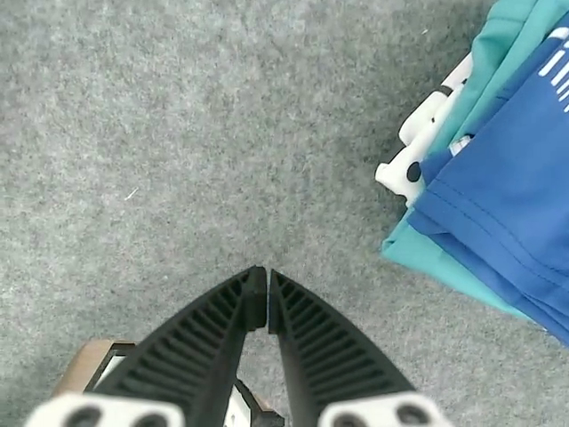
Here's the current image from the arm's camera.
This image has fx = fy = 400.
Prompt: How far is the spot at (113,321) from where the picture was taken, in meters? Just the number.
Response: 0.248

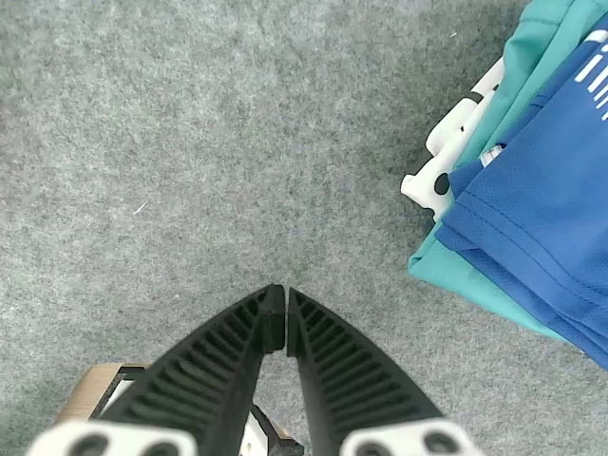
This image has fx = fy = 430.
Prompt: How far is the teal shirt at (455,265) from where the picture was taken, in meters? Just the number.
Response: 0.209

